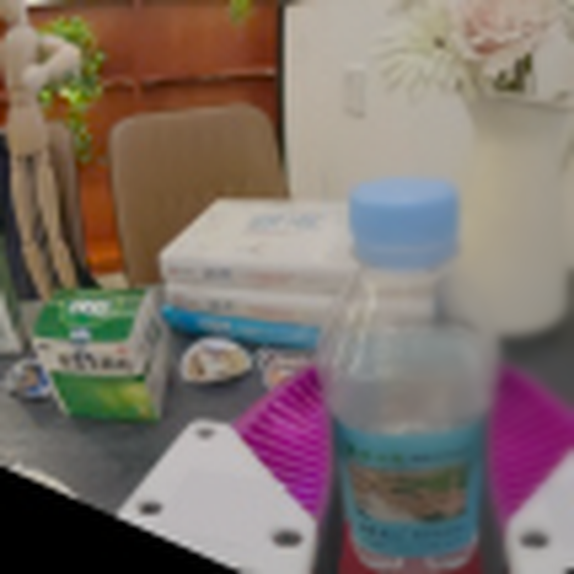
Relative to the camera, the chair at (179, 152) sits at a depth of 958 mm.
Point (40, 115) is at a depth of 334 mm.
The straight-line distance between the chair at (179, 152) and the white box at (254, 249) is 639 mm.
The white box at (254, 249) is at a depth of 403 mm.
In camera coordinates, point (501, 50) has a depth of 238 mm.
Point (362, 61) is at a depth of 799 mm.
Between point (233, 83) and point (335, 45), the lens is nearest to point (335, 45).
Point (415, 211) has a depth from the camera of 95 mm.
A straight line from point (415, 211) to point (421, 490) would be 79 mm long.
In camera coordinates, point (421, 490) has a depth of 119 mm.
